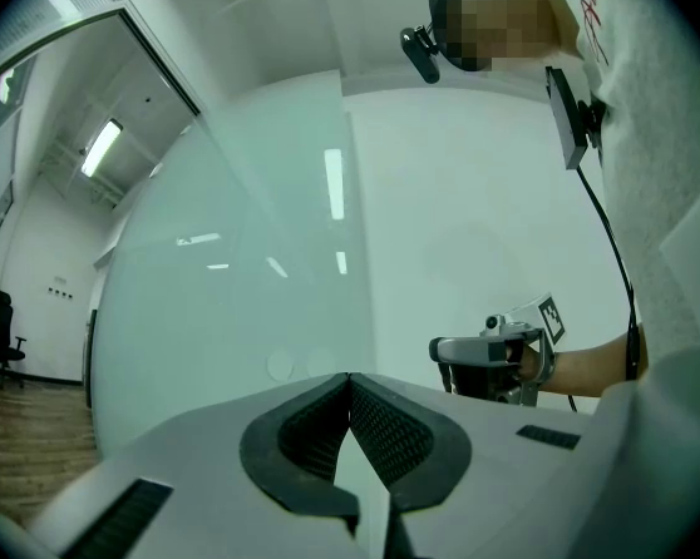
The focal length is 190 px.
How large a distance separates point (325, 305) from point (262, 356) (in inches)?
9.07

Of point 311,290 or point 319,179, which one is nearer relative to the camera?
point 311,290

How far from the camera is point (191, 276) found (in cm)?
61.4

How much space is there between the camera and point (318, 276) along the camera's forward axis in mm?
530

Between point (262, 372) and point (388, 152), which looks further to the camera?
point (388, 152)

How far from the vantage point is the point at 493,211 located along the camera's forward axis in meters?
0.52

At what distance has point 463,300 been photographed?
1.487 feet

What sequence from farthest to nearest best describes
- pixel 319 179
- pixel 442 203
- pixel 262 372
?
pixel 319 179
pixel 442 203
pixel 262 372

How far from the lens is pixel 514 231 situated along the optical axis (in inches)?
19.25

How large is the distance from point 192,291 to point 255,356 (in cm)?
38.6

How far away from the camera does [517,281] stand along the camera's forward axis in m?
0.44

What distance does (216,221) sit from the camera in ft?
2.26

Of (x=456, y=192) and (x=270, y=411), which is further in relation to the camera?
(x=456, y=192)

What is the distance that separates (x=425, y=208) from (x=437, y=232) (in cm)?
9.1

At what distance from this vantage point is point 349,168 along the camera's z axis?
653 millimetres

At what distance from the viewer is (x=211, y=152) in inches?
32.18

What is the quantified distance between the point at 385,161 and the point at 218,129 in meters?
1.08

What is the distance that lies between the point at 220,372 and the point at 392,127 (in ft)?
3.82

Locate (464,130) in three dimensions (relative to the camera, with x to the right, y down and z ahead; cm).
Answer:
(52.4, -67.9, 66.1)

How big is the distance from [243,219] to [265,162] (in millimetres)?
340

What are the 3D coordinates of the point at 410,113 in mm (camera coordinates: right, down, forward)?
(304, -828, 747)

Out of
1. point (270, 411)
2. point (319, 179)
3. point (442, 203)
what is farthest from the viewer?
point (319, 179)

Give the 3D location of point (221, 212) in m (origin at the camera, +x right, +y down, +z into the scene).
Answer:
(-0.552, -0.292, 0.700)
